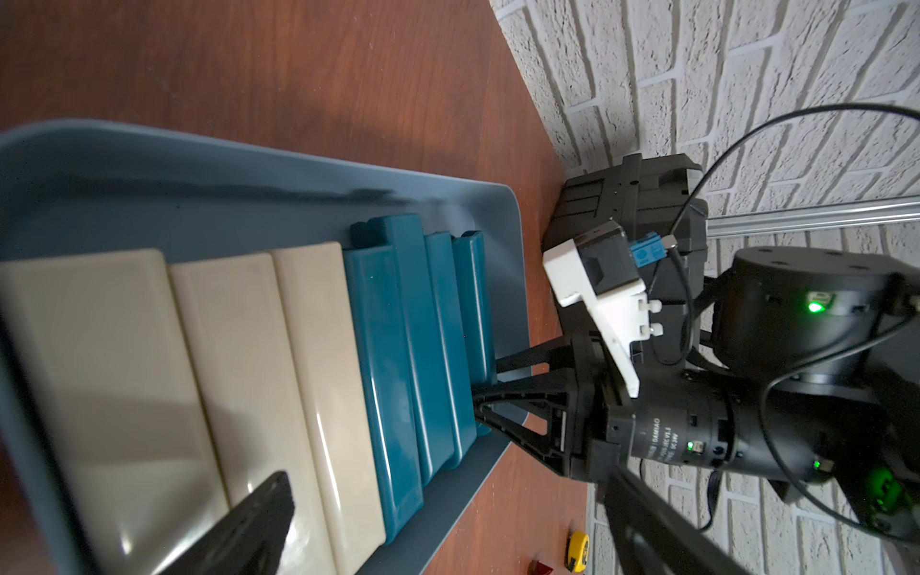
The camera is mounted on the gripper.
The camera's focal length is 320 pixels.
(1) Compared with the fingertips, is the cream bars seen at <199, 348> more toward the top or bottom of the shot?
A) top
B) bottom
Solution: A) top
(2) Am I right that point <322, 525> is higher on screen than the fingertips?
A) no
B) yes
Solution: A) no
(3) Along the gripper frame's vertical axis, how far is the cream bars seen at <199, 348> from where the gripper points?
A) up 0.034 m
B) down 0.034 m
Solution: A) up 0.034 m
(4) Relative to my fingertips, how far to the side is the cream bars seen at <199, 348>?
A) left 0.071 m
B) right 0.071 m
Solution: A) left 0.071 m
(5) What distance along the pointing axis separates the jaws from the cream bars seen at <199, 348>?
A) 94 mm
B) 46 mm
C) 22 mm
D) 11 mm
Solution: D) 11 mm
